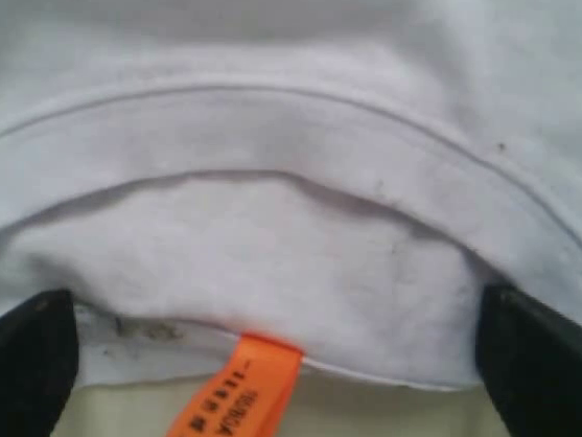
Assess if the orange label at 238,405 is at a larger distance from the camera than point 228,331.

no

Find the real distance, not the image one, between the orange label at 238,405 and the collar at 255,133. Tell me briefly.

The orange label at 238,405 and the collar at 255,133 sit about 54mm from each other.

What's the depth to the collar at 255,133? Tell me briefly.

In this image, the depth of the collar at 255,133 is roughly 109mm.

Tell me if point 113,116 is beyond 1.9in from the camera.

yes

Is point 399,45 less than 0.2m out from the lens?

yes

